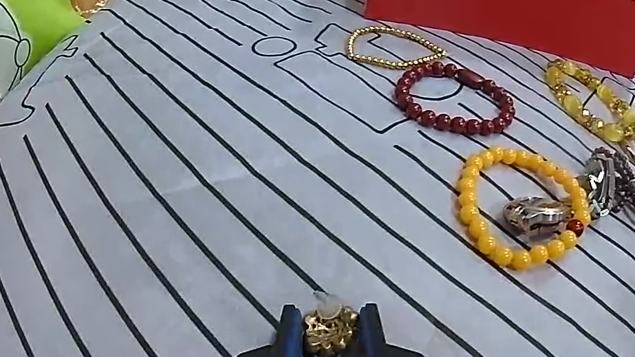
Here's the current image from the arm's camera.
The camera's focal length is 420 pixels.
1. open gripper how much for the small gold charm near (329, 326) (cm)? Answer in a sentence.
The breadth of the small gold charm near (329, 326) is about 1.7 centimeters.
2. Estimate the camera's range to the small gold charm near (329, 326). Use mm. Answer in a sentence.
The distance between the lens and the small gold charm near (329, 326) is 125 millimeters.
